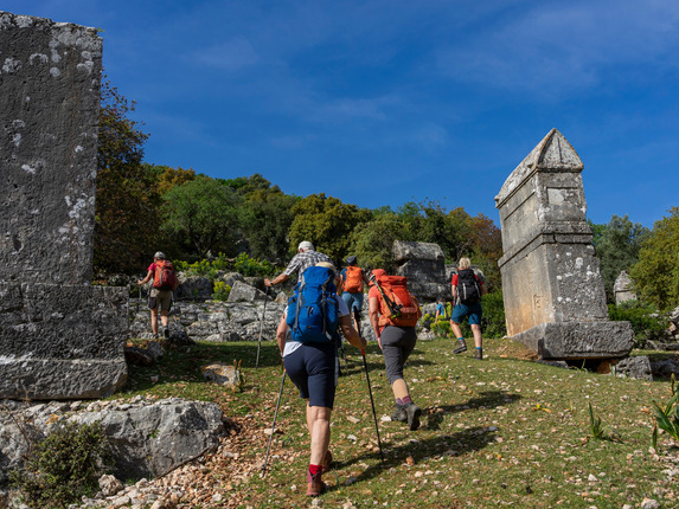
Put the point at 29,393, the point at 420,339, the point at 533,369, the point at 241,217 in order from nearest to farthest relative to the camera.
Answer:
the point at 29,393 → the point at 533,369 → the point at 420,339 → the point at 241,217

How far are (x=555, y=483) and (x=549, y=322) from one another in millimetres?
5164

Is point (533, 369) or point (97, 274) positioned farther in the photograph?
point (97, 274)

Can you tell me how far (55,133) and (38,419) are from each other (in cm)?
309

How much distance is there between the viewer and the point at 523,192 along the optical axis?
396 inches

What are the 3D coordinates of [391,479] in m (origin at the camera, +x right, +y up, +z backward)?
(0.39, -1.70, -4.31)

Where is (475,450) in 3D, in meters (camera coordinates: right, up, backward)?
(1.15, -1.65, -4.82)

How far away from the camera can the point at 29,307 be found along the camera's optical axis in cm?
572

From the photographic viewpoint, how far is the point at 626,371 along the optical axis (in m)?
8.67

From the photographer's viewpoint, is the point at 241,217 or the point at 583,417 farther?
the point at 241,217

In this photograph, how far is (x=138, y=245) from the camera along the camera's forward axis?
13562 millimetres

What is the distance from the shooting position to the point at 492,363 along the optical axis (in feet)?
26.6

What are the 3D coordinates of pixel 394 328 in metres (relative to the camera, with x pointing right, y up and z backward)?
(0.55, -0.74, -5.73)

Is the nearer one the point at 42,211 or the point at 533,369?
the point at 42,211

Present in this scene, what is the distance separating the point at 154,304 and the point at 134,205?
420cm

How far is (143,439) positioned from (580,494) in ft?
11.4

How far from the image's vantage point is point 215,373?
6.59 m

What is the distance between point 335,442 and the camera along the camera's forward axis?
17.2 ft

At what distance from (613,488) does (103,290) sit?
5.02 m

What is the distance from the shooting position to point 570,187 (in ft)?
30.9

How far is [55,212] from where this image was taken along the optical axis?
6076 mm

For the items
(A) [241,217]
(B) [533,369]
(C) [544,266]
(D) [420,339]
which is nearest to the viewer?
(B) [533,369]

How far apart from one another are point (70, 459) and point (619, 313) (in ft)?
40.9
